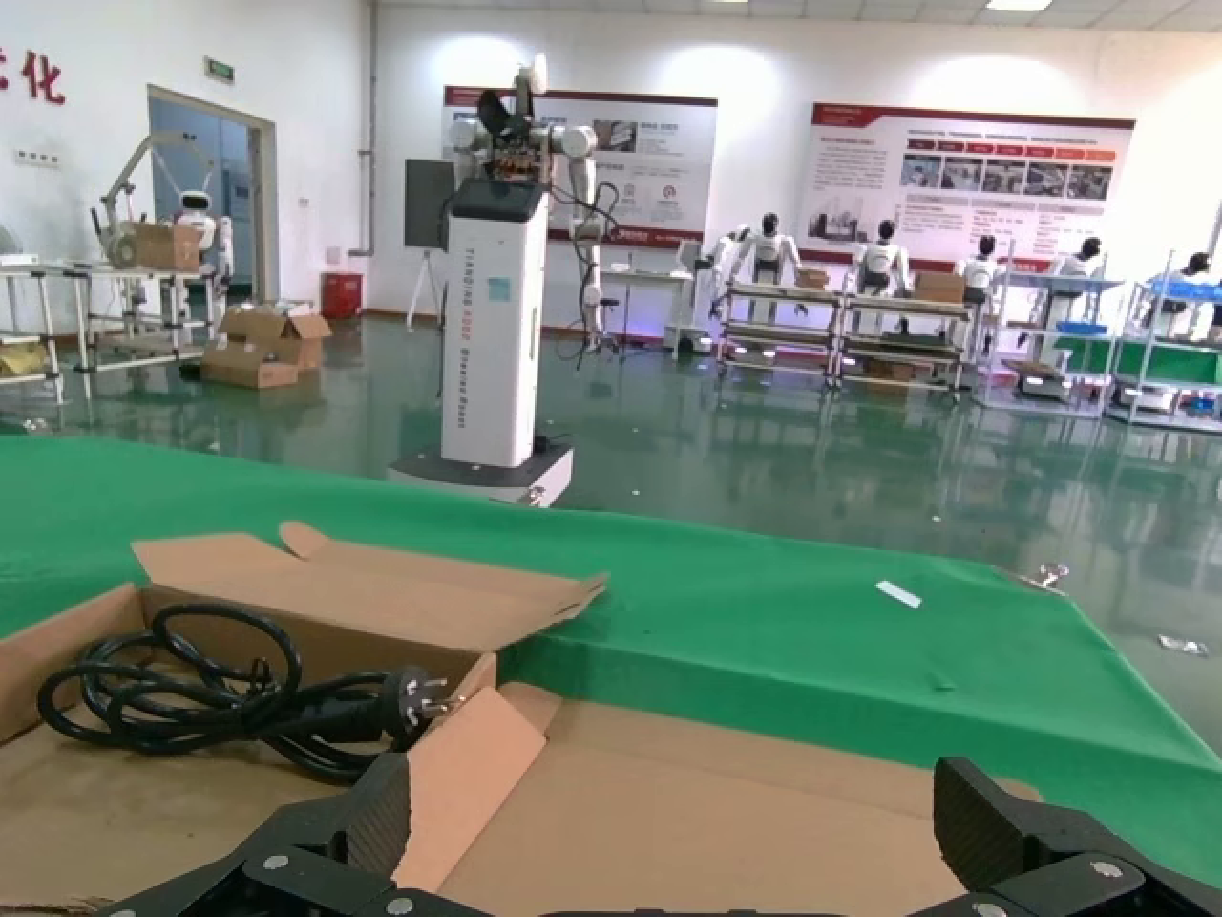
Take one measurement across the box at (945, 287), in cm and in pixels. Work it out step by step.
Real span ≈ 36.5 cm
Edge pixels: (914, 284), (963, 290)
Apparent span = √((963 - 914)² + (290 - 284)²) = 49 px
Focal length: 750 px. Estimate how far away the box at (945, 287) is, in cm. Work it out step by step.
Distance = focal length · real span / apparent span = 750 · 36.5 / 49 = 558.7 cm
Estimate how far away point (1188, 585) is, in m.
2.843
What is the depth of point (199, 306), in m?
5.234
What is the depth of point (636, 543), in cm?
74.5
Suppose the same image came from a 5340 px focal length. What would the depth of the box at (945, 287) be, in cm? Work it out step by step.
Distance = focal length · real span / apparent span = 5340 · 36.5 / 49 = 3977.8 cm
